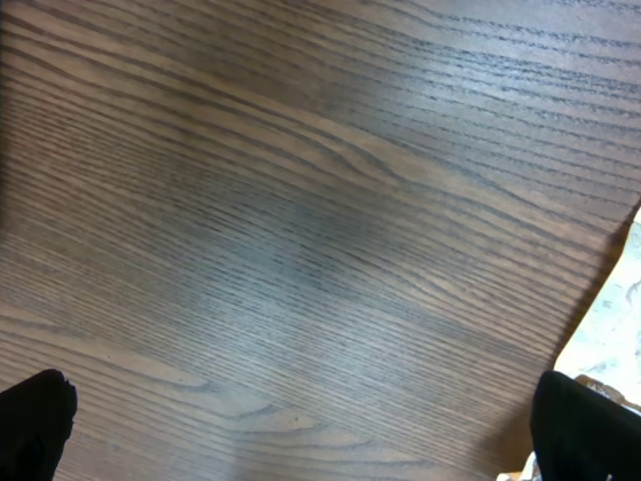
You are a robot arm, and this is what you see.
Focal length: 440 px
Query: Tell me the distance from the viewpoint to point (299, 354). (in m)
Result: Somewhere near 0.229 m.
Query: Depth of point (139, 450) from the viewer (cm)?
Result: Approximately 26.7 cm.
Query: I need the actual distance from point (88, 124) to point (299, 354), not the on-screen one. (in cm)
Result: Just about 15.3 cm.
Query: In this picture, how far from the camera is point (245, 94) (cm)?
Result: 18.3 cm or so.
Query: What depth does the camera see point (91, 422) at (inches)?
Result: Approximately 10.3 in.
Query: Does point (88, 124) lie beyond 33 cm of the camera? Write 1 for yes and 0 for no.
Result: 0
